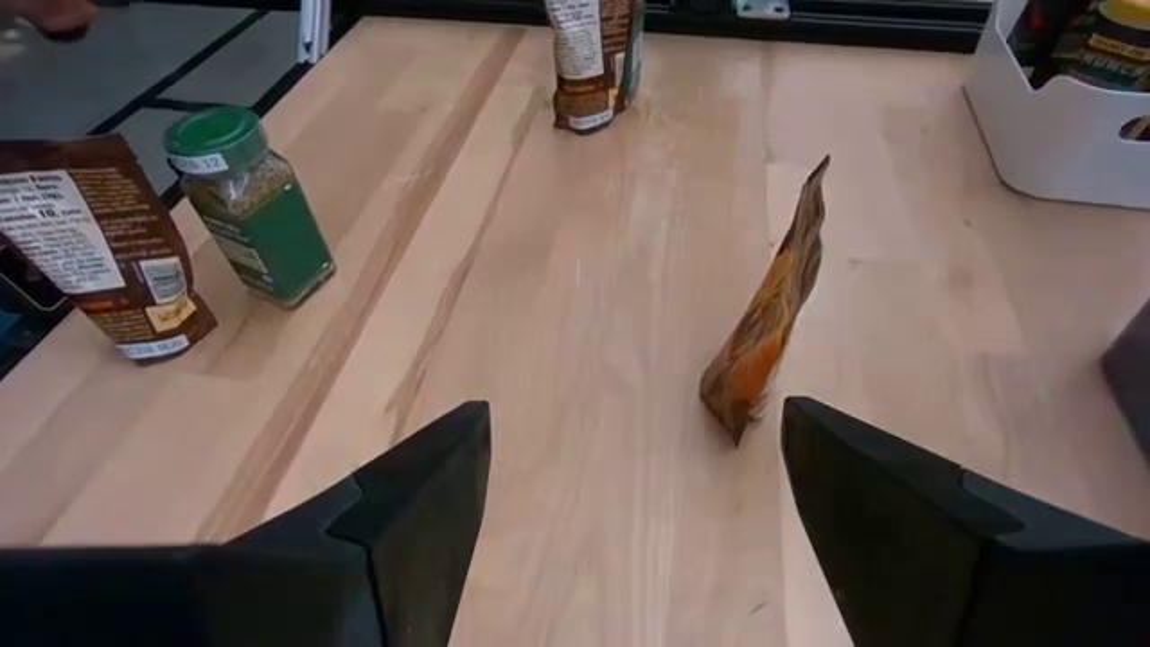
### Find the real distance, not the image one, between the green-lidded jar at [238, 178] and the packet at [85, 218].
Roughly 2.8 in.

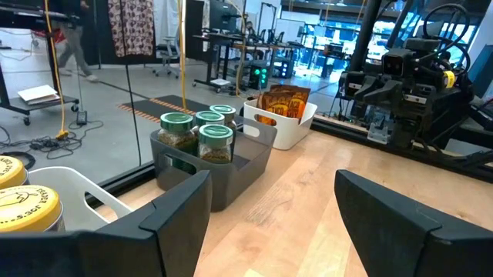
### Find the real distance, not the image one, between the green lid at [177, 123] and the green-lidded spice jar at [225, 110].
Roughly 4.0 in.

